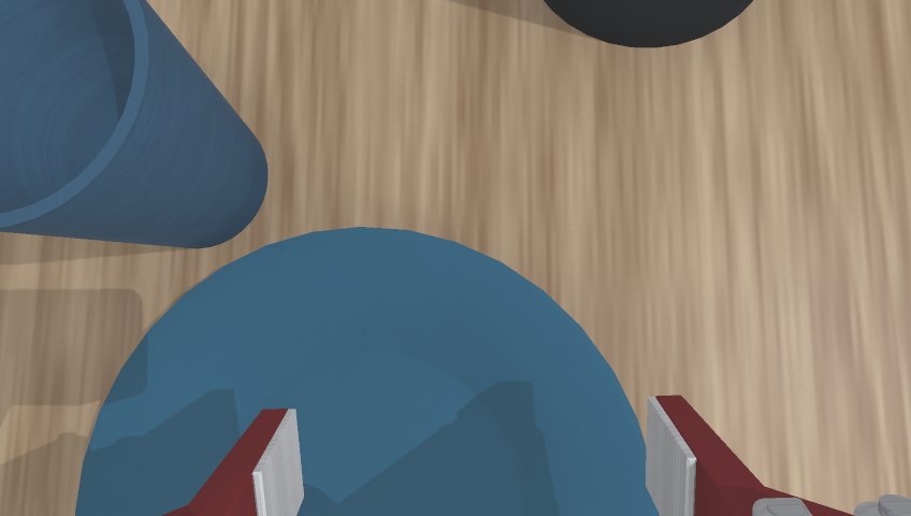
In this picture, the plate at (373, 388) is left of the gripper or right?
Answer: Left
Relative to where the hand is now, is point (710, 263) left or right?
Answer: Right
Horizontally speaking, is the cup at (154, 152) right of the tool tip? Write 1 for yes and 0 for no.
Answer: 0
Tell me if the tool tip is pointed at point (497, 215) with no more than 15 mm of miss. Write 1 for yes and 0 for no.
Answer: 0
Which way to point (663, 317) from the tool tip, left or right?
Answer: Right
